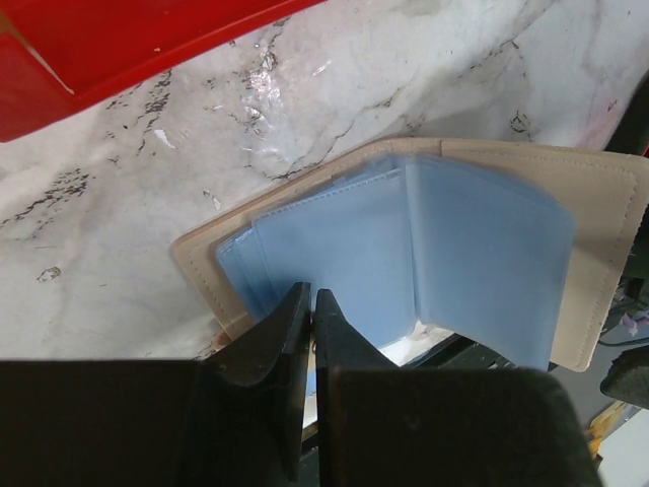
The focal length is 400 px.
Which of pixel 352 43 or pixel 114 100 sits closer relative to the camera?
pixel 114 100

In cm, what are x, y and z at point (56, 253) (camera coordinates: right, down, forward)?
(-7.6, 0.1, 11.0)

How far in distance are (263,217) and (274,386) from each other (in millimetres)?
77

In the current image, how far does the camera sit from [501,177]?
136 mm

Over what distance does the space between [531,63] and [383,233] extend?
0.093 metres

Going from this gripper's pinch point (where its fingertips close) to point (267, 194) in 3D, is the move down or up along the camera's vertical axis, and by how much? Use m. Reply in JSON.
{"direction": "up", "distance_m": 0.037}

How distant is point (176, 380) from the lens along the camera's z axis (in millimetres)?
33

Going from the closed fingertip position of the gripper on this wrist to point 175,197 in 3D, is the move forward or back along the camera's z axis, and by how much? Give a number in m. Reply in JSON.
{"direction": "back", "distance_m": 0.030}

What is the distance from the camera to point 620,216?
124 millimetres

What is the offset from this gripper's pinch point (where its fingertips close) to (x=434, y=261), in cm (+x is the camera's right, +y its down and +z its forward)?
(5.2, -1.3, 1.8)

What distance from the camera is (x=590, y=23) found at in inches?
6.48

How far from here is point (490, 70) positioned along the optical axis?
152 millimetres

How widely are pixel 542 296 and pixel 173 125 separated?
133mm

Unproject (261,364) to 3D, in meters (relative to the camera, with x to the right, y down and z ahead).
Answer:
(-0.013, 0.022, 0.077)

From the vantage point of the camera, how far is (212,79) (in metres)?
0.107

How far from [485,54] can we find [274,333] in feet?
0.419

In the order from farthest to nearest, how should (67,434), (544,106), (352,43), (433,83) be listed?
(544,106) > (433,83) > (352,43) > (67,434)

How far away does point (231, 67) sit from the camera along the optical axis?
0.108 meters

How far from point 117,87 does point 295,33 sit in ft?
0.199

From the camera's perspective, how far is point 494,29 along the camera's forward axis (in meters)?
0.143

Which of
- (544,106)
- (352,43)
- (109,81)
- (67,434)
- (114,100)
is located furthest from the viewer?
(544,106)

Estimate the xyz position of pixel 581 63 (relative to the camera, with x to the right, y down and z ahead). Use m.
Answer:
(0.113, -0.082, 0.174)

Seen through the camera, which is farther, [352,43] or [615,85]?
[615,85]

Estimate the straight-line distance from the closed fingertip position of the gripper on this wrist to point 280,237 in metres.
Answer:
0.026

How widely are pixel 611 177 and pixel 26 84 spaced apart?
14.4 cm

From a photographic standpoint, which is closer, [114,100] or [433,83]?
[114,100]

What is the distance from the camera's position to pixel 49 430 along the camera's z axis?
0.030 meters
